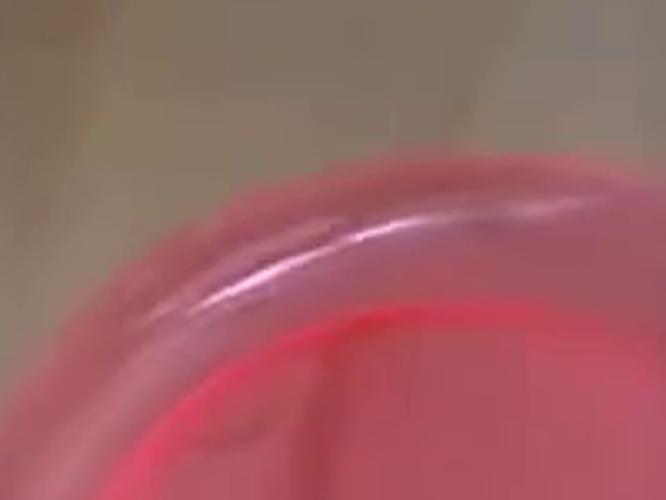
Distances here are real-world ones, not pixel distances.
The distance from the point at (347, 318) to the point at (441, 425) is 21 millimeters.
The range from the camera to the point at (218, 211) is 167 millimeters.
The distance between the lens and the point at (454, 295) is 170 millimeters.
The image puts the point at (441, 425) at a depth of 160 millimeters.
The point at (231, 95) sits 177 millimeters from the camera.
